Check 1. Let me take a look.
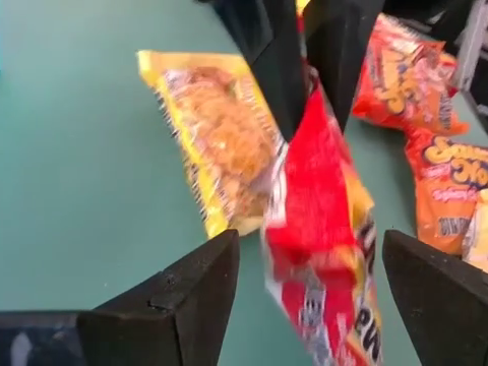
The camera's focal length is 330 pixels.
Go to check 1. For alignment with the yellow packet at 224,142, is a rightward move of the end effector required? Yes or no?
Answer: No.
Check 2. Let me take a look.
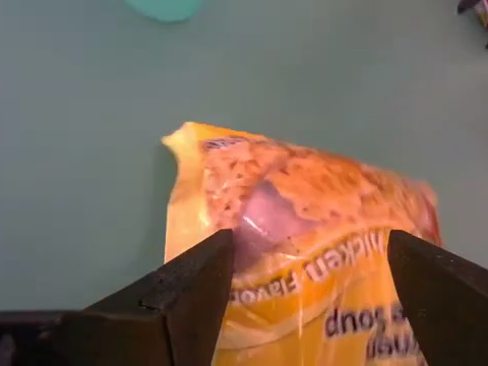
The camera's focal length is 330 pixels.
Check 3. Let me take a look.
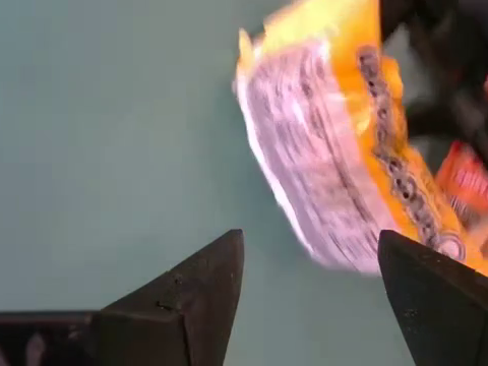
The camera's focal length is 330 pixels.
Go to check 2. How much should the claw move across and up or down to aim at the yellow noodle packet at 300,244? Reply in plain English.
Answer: Lining up the fingers on the yellow noodle packet at 300,244 means moving them 0.4 centimetres left and 0.2 centimetres down.
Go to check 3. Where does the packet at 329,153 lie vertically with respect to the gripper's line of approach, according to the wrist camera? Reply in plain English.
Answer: For the arm to point straight at the packet at 329,153, its up/down shift in the gripper's own frame is 2.4 centimetres up.
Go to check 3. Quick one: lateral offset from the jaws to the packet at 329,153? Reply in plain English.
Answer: With respect to the gripper tips, the lateral displacement of the packet at 329,153 is 0.8 centimetres right.
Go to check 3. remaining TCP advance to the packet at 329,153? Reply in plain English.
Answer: Along where the gripper points, the separation between its tips and the packet at 329,153 is 2.9 centimetres.
